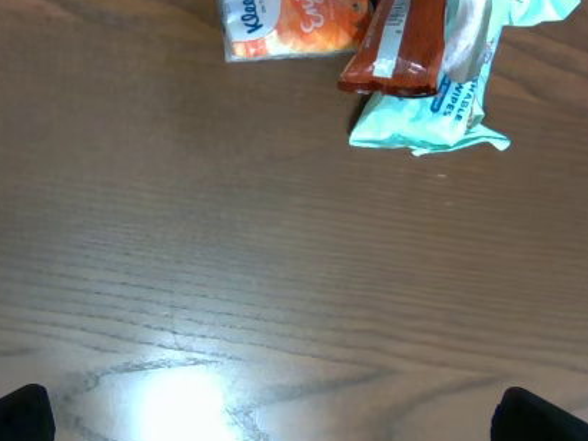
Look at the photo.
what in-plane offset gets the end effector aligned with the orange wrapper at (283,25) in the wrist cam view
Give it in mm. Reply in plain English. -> Pointing the fingers straight at the orange wrapper at (283,25) calls for a shift of 7 millimetres to the right and 71 millimetres up.
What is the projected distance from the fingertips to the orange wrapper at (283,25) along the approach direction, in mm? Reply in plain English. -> Along the tool axis, the orange wrapper at (283,25) sits beyond the tool tip by 175 millimetres.
